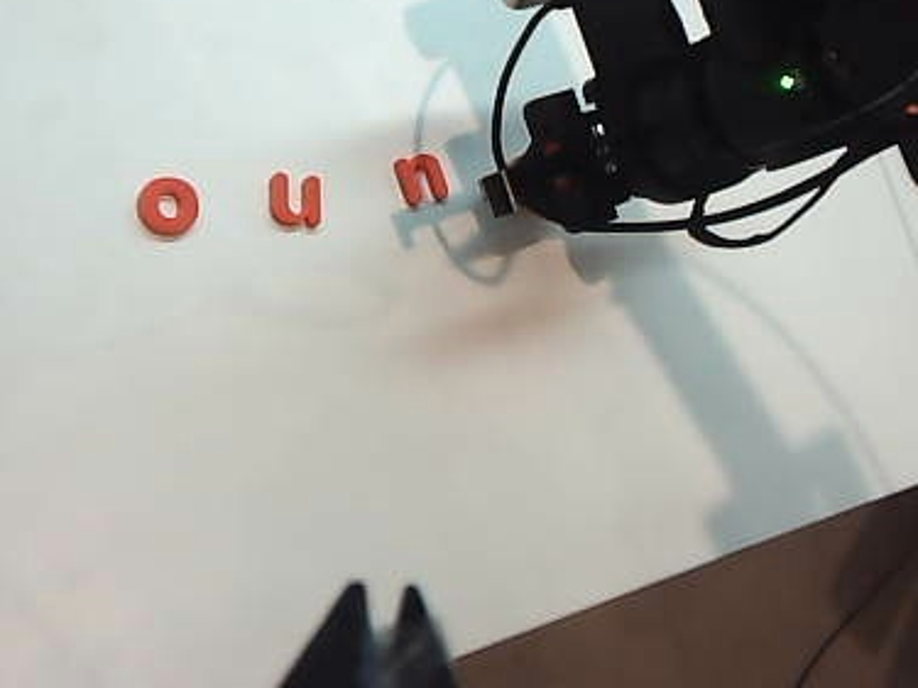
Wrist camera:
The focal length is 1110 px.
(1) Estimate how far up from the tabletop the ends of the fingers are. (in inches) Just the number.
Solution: 13.8
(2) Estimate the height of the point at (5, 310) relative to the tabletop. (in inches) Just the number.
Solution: 0.0
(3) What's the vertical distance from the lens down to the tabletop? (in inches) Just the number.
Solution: 17.6
